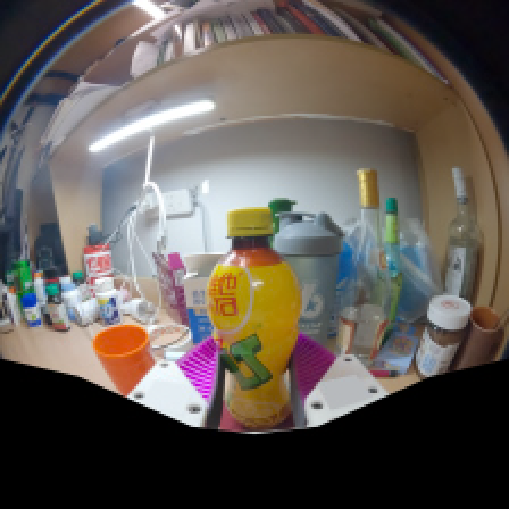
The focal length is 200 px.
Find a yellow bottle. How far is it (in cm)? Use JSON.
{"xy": [253, 296], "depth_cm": 8.8}
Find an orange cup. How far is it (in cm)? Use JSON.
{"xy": [137, 362], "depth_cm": 15.6}
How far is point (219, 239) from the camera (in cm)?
57.1
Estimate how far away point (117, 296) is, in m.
0.369
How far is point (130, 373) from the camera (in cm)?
14.7
